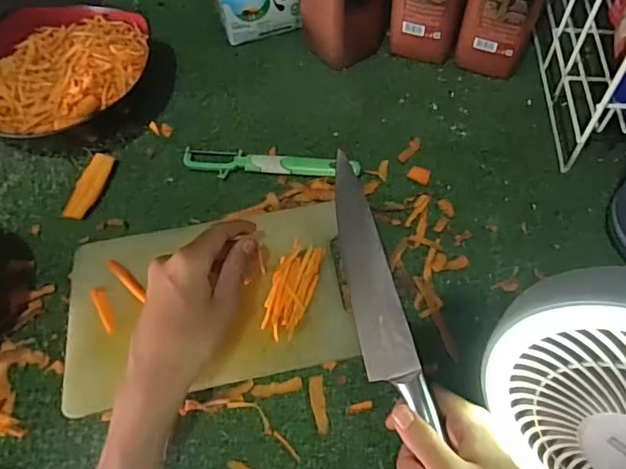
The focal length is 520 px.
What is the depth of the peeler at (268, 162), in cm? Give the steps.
Opposite edges: (182, 161), (335, 171)
Actual size ≈ 15.0 cm
Apparent size = √((335 - 182)² + (171 - 161)²) = 153 px
Depth = focal length · actual size / apparent size = 520 · 15.0 / 153 = 51.0 cm
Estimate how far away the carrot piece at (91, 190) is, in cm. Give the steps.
Opposite edges: (106, 154), (73, 220)
Actual size ≈ 7.1 cm
Apparent size = √((106 - 73)² + (220 - 154)²) = 74 px
Depth = focal length · actual size / apparent size = 520 · 7.1 / 74 = 49.9 cm
